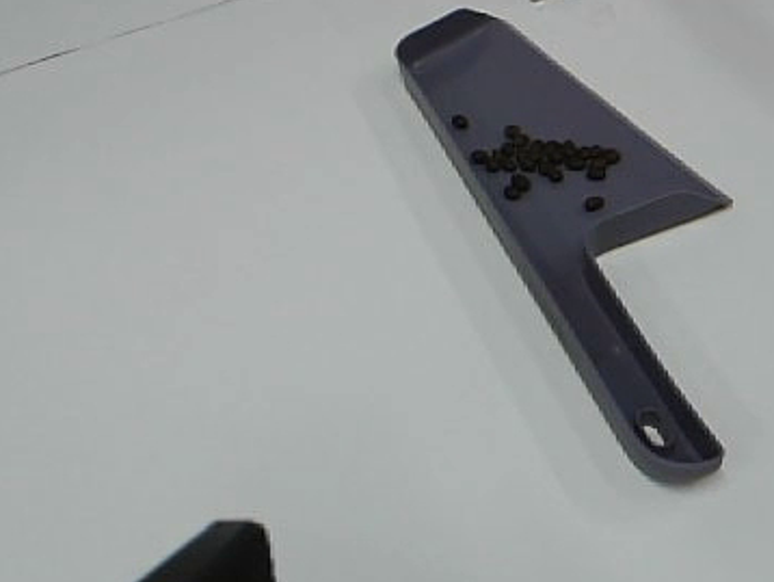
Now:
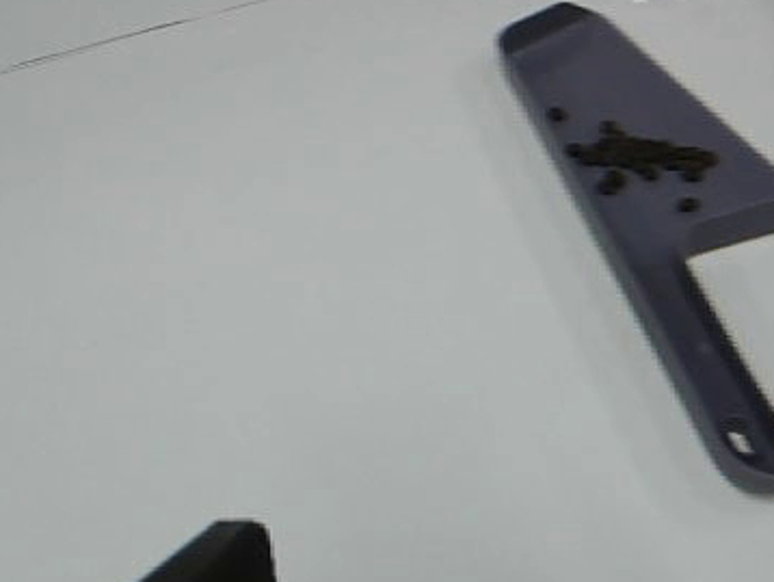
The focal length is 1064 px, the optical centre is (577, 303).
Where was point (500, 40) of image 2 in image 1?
[400, 51]
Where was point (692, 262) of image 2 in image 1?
[600, 261]
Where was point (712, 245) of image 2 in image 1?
[618, 242]
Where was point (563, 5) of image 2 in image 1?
[461, 12]
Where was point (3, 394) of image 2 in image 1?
out of view
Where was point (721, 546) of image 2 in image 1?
[640, 539]
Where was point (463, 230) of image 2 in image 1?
[370, 243]
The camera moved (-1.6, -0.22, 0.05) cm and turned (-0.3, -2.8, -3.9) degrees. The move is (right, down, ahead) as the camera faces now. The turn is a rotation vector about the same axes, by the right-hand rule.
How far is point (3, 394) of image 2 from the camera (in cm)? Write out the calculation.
Match in image 1: out of view, so can't triangulate
Depth by eye ≈ 45.1 cm
